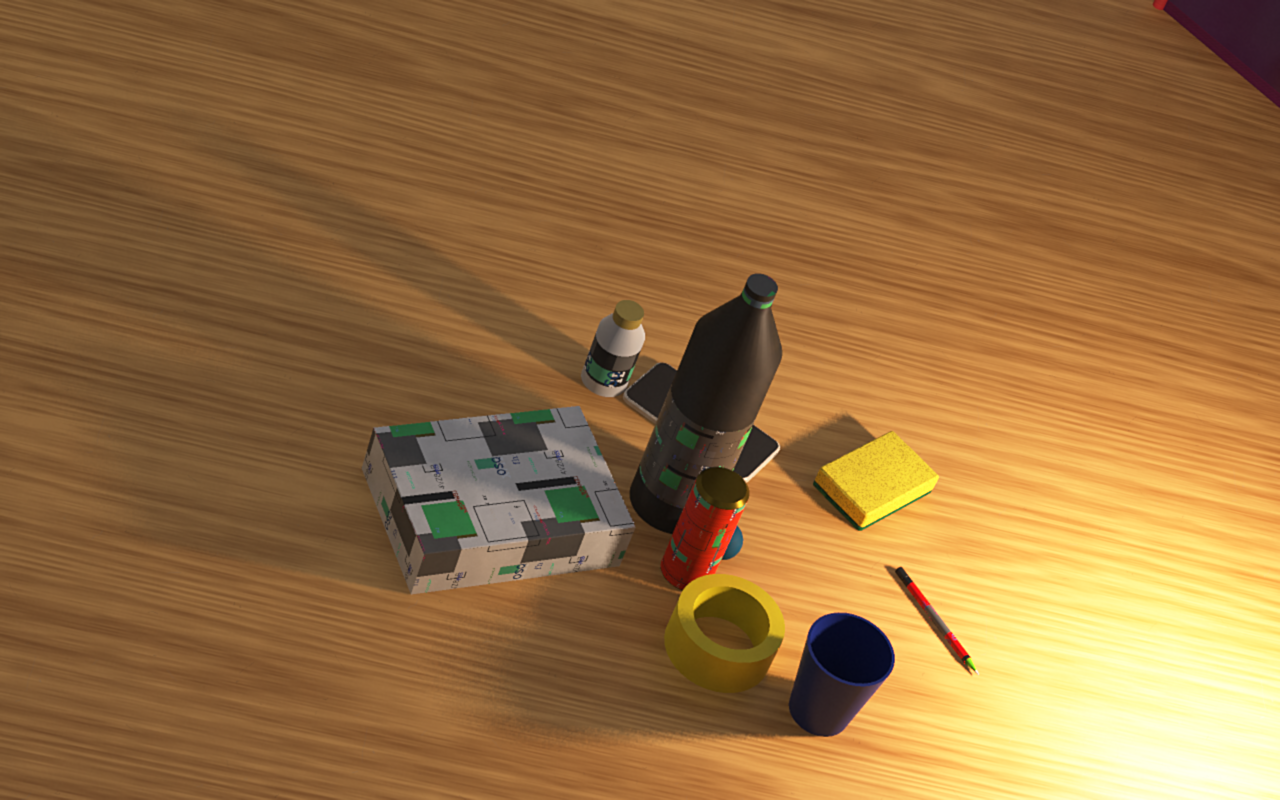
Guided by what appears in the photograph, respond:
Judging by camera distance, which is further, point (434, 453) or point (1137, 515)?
point (1137, 515)

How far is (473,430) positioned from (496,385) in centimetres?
14.4

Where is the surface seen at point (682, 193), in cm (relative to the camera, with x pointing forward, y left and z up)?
(300.6, -4.8, 23.3)

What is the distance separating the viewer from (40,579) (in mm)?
2405

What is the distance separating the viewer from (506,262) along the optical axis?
9.356 ft

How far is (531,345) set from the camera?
277.6cm

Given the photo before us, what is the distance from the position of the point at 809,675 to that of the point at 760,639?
10.1 centimetres

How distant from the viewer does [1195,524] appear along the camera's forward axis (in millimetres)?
2860

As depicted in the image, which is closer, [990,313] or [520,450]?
[520,450]

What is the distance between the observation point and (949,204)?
3121mm

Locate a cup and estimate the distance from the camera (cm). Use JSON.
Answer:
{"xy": [839, 672], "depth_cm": 254.5}

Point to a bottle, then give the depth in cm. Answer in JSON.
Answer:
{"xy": [614, 350], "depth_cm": 270.6}

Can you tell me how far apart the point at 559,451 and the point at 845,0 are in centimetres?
98.6

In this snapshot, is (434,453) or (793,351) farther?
(793,351)

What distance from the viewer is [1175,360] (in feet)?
9.96

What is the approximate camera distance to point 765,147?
10.177 feet

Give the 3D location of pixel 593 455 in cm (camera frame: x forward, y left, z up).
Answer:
(260.7, 4.5, -5.4)

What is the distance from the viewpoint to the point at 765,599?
255.6 cm

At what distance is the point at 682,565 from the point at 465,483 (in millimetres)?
225
